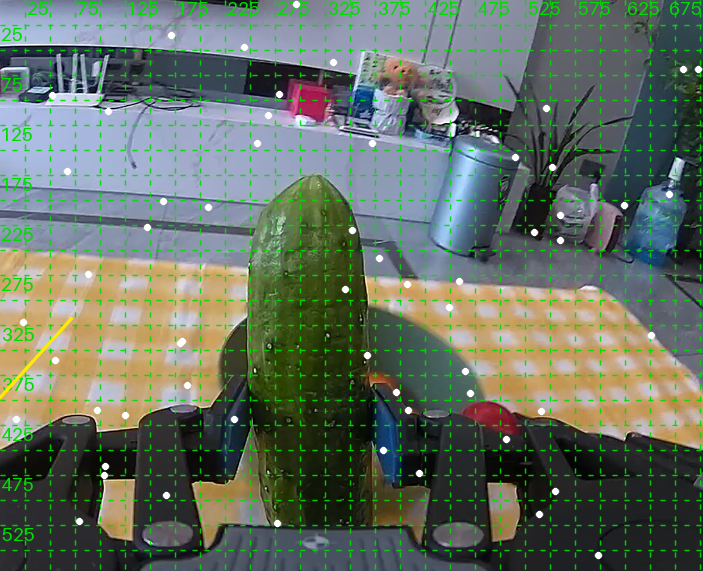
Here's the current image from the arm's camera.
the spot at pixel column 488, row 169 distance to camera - 1.6 m.
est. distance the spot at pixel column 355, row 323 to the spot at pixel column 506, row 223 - 2.0 m.
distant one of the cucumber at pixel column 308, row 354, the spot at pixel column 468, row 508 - The cucumber at pixel column 308, row 354.
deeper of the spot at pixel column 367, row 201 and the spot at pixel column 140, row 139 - The spot at pixel column 367, row 201.
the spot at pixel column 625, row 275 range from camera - 2.1 m.
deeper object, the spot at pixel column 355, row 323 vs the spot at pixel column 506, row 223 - The spot at pixel column 506, row 223.
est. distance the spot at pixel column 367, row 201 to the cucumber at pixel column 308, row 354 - 1.8 m.
